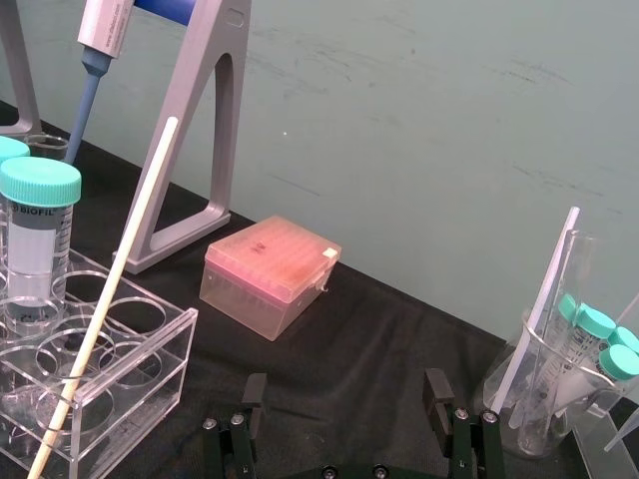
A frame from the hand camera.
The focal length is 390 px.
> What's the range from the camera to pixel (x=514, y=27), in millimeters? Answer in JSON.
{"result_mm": 590}
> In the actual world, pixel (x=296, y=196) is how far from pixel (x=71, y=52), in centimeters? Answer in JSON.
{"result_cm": 60.0}
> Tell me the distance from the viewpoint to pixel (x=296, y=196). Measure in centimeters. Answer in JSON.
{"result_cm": 79.7}
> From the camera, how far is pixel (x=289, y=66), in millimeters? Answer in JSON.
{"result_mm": 714}
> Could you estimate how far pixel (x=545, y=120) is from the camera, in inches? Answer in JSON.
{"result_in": 24.3}
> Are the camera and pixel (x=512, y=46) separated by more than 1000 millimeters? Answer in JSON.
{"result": false}
